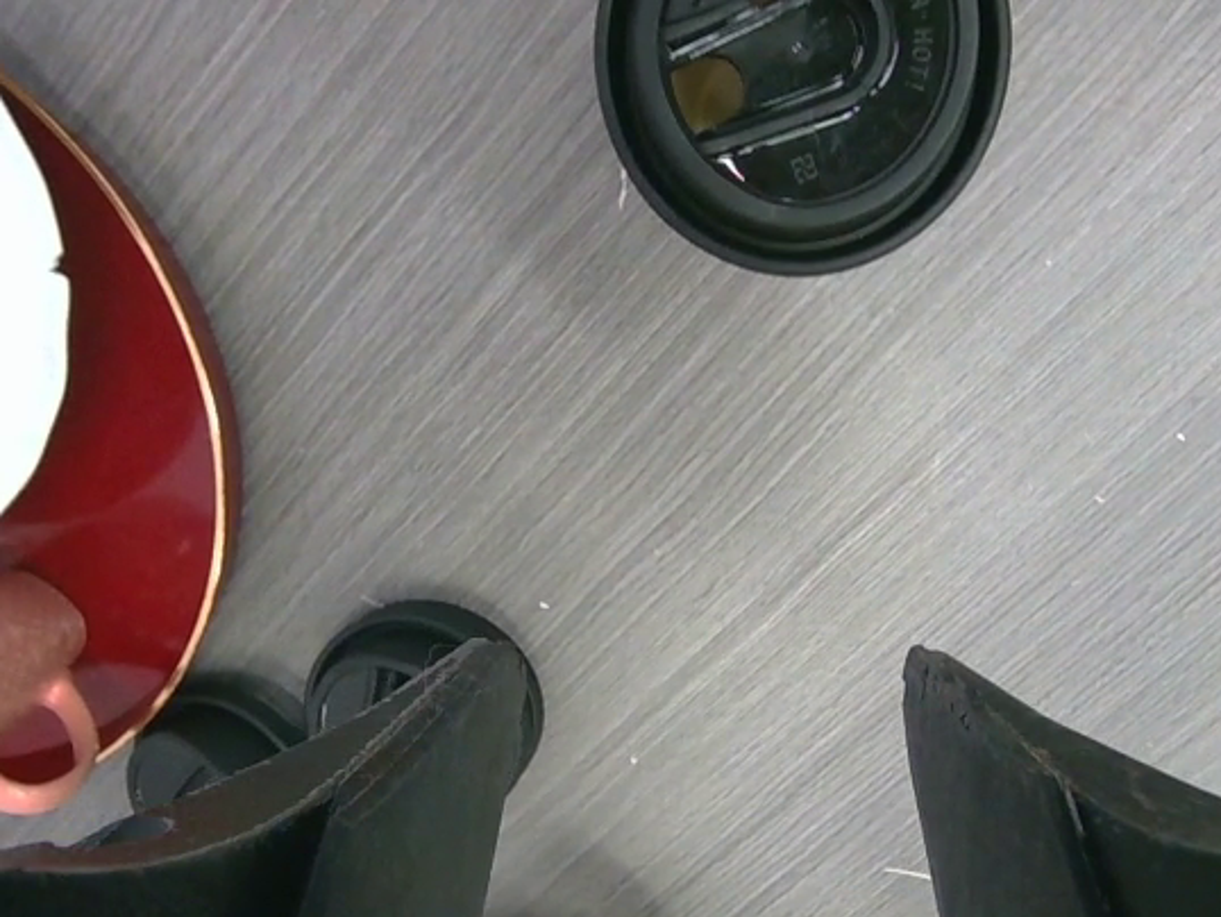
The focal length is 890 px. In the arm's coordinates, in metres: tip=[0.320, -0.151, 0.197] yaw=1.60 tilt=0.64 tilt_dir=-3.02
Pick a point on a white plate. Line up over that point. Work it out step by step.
White plate: at (32, 289)
Where the gripper would land: (746, 481)
Gap right in the image ≈ -0.221 m
Gap up in the image ≈ 0.065 m
Image right, in the arm's axes = (cos(yaw), sin(yaw)) = (cos(1.60), sin(1.60)) = (-0.029, 1.000)
Image up, in the arm's axes = (-sin(yaw), cos(yaw)) = (-1.000, -0.029)
Move = gap right × image right + gap up × image up = -0.221 × (-0.029, 1.000) + 0.065 × (-1.000, -0.029) = (-0.059, -0.223) m
Goal = tip + move = (0.320, -0.151) + (-0.059, -0.223) = (0.261, -0.374) m
Length of the move = √((-0.059)² + (-0.223)²) = 0.231 m
Lined up before moving (within 0.02 m)? 0.231 ≥ 0.02, so no
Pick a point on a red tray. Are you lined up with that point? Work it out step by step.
Red tray: at (123, 516)
Where the gripper would land: (746, 481)
Gap right in the image ≈ -0.238 m
Gap up in the image ≈ -0.015 m
Image right, in the arm's axes = (cos(yaw), sin(yaw)) = (cos(1.60), sin(1.60)) = (-0.029, 1.000)
Image up, in the arm's axes = (-sin(yaw), cos(yaw)) = (-1.000, -0.029)
Move = gap right × image right + gap up × image up = -0.238 × (-0.029, 1.000) + (-0.015) × (-1.000, -0.029) = (0.022, -0.238) m
Goal = tip + move = (0.320, -0.151) + (0.022, -0.238) = (0.342, -0.389) m
Length of the move = √(0.022² + (-0.238)²) = 0.239 m
Lined up (within 0.02 m)? 0.239 ≥ 0.02, so no
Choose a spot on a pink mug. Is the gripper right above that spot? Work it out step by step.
Pink mug: at (41, 629)
Where the gripper would land: (746, 481)
Gap right in the image ≈ -0.260 m
Gap up in the image ≈ -0.054 m
Image right, in the arm's axes = (cos(yaw), sin(yaw)) = (cos(1.60), sin(1.60)) = (-0.029, 1.000)
Image up, in the arm's axes = (-sin(yaw), cos(yaw)) = (-1.000, -0.029)
Move = gap right × image right + gap up × image up = -0.260 × (-0.029, 1.000) + (-0.054) × (-1.000, -0.029) = (0.062, -0.258) m
Goal = tip + move = (0.320, -0.151) + (0.062, -0.258) = (0.382, -0.409) m
Length of the move = √(0.062² + (-0.258)²) = 0.265 m
Lined up (within 0.02 m)? 0.265 ≥ 0.02, so no
